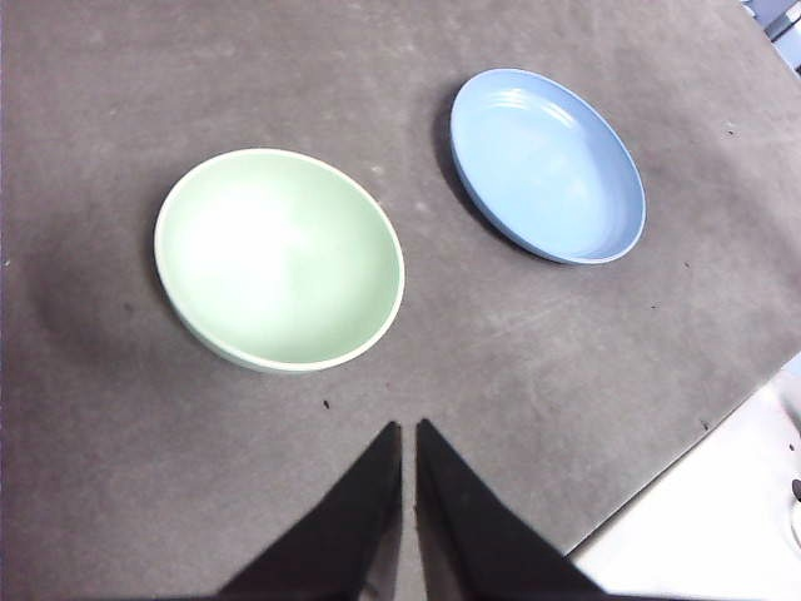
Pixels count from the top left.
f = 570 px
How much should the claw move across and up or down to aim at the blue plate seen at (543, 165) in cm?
12.2 cm right / 0.5 cm up

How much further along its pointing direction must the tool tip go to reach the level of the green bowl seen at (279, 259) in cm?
approx. 24.6 cm

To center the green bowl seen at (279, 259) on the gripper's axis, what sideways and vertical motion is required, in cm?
8.5 cm left / 3.2 cm down

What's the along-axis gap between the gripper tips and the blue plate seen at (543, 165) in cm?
approx. 42.9 cm

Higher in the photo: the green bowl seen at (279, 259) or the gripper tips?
the green bowl seen at (279, 259)

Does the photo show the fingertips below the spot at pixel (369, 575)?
no

